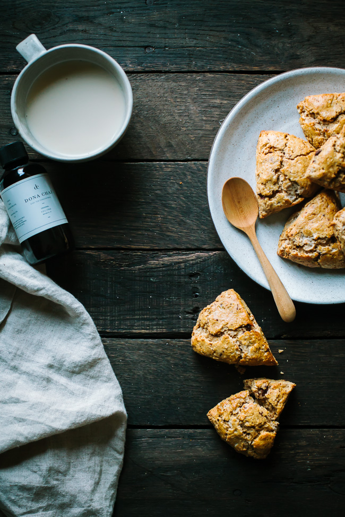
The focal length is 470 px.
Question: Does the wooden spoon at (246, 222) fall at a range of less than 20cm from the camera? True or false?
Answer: false

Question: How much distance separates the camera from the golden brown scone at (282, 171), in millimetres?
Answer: approximately 412mm

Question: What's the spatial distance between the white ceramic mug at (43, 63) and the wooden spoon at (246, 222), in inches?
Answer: approximately 9.0in

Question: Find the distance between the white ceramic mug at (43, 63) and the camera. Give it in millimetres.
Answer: approximately 410mm

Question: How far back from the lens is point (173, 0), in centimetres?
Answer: approximately 45.0cm

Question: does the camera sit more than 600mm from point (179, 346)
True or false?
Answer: false

